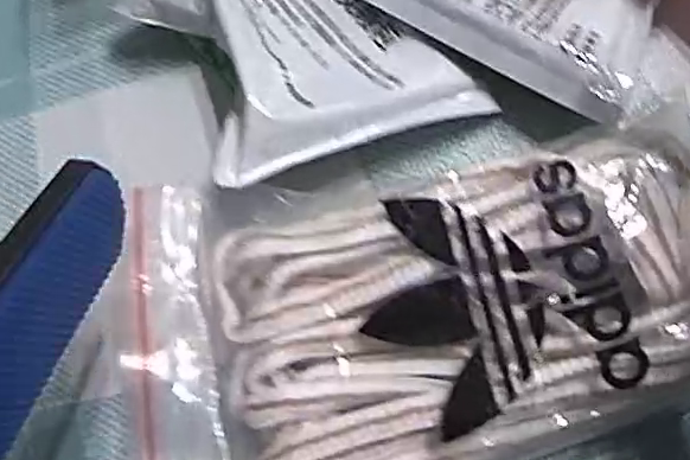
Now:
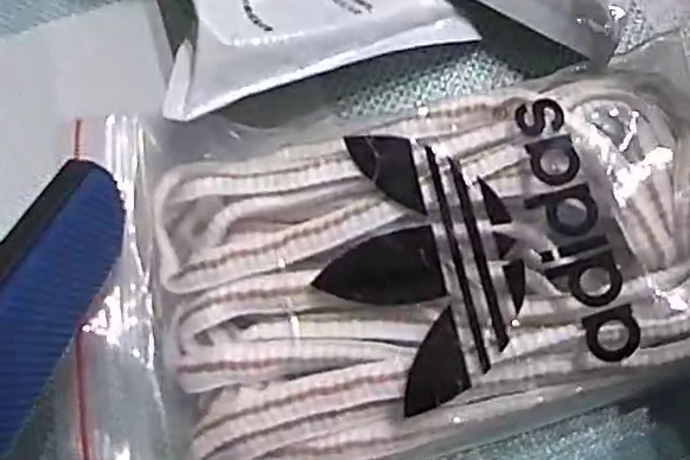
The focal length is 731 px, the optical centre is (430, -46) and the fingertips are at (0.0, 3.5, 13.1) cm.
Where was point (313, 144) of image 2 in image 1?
[356, 207]
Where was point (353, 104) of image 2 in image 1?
[389, 171]
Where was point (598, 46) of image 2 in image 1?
[607, 112]
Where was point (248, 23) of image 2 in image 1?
[289, 97]
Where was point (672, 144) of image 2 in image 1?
[678, 194]
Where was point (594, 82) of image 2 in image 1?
[606, 142]
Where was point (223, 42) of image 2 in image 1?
[267, 115]
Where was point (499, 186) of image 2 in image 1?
[521, 240]
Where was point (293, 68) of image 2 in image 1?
[332, 139]
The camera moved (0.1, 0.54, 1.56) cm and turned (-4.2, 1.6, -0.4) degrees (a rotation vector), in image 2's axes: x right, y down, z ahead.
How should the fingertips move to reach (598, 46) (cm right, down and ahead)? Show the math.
Match in image 1: (607, 112)
Lens distortion: too large to triangulate
Estimated depth ≈ 14.2 cm
Right of the camera = (x − centre x) × depth ÷ focal length = (598 − 430) × 14.2 ÷ 731 = 3.3 cm
Down from the camera = (y − centre y) × depth ÷ focal length = (46 − (-46)) × 14.2 ÷ 731 = 1.8 cm
Offset = (right, down, depth) − fingertips = (3.3, 1.8, 14.2) − (0.0, 3.5, 13.1) = (3.3, -1.7, 1.1) cm
Between the fingers? no
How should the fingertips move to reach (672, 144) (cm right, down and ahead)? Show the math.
Match in image 1: (678, 194)
Lens distortion: too large to triangulate
Estimated depth ≈ 11.3 cm
Right of the camera ≈ 4.0 cm
Down from the camera ≈ 3.1 cm
Offset = (right, down, depth) − fingertips = (4.0, 3.1, 11.3) − (0.0, 3.5, 13.1) = (4.0, -0.4, -1.8) cm
Between the fingers? maybe
